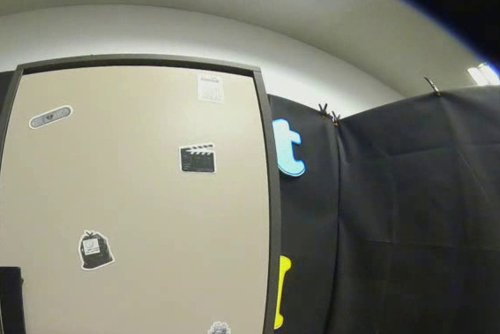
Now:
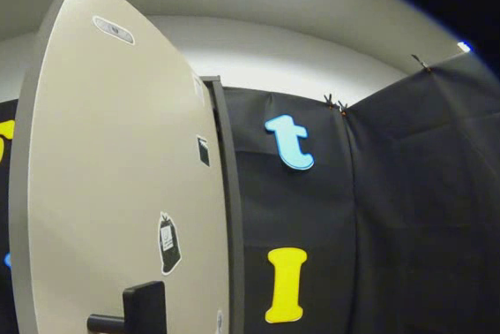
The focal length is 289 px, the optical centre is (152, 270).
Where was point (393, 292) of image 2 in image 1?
[368, 304]
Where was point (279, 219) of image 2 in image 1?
hidden
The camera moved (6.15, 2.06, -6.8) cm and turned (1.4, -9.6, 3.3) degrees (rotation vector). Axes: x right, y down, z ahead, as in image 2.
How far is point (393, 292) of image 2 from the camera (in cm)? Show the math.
In image 1: (368, 304)
Lens distortion: too large to triangulate
Estimated depth ~ 72.2 cm
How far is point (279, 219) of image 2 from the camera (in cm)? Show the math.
In image 1: hidden, so can't triangulate
Estimated depth ~ 88.1 cm
